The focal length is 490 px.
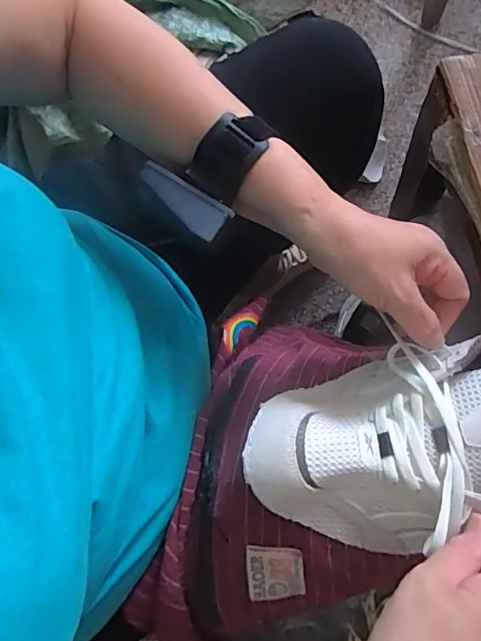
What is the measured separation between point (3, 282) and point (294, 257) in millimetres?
551

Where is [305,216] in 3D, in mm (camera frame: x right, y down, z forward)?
(48, -72, 309)

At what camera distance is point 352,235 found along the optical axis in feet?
0.991

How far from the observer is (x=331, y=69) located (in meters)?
0.434

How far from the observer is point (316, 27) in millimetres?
413

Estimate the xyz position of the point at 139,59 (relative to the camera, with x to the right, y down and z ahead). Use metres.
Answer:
(-0.056, -0.168, 0.309)

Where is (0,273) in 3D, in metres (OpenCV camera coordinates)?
(-0.098, -0.026, 0.243)

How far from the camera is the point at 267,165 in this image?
0.310m

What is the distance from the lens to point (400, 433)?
1.074ft

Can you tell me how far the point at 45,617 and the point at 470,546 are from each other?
21.7 cm

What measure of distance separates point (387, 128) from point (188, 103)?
2.113 feet

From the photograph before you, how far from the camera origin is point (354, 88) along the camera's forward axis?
17.21 inches

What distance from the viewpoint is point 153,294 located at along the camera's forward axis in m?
0.400

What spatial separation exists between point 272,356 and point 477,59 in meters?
0.307

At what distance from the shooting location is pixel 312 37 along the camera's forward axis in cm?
42.0

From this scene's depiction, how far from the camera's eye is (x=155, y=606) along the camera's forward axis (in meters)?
0.391
